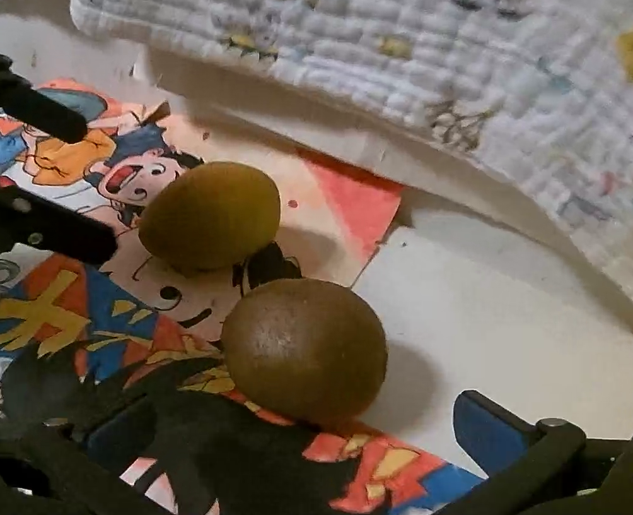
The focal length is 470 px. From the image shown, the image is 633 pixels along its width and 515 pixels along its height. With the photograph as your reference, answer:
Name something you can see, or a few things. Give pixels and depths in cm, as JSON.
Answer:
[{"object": "pale tabletop", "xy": [489, 301], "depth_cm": 25.4}, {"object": "browner kiwi", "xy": [306, 352], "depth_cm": 16.3}, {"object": "comic-print mat", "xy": [48, 314], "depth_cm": 19.7}]

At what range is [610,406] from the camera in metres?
0.204

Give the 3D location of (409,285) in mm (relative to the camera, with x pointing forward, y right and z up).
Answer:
(257, 51, -15)

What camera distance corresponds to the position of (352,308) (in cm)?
17.2

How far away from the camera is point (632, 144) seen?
18.1 centimetres

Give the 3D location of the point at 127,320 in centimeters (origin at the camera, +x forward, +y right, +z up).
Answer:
(20.6, -8.8, -2.9)

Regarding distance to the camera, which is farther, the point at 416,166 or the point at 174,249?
the point at 416,166

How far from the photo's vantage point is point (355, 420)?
185 mm

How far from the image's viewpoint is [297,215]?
0.949ft

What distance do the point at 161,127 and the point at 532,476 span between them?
34.9 cm

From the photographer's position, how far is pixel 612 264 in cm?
21.4

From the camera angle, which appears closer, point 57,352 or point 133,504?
point 133,504

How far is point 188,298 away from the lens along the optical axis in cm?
22.4

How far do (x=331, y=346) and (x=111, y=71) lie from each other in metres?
0.332

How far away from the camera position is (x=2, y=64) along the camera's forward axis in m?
0.199

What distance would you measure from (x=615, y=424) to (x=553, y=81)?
17.2 centimetres

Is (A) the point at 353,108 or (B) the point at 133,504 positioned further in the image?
(A) the point at 353,108

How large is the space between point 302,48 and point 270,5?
32 mm
